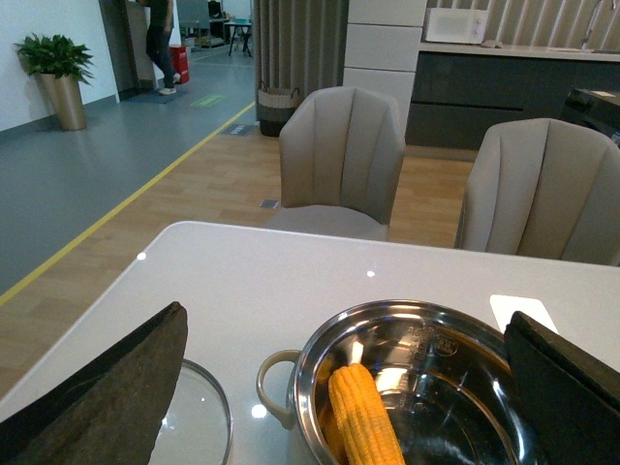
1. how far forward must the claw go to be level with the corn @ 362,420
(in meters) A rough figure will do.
0.14
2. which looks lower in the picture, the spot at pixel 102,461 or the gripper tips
the spot at pixel 102,461
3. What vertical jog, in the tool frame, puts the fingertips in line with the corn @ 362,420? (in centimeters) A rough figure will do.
down by 24
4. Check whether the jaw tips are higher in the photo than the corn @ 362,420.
yes
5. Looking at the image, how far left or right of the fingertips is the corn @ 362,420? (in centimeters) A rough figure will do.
right by 4
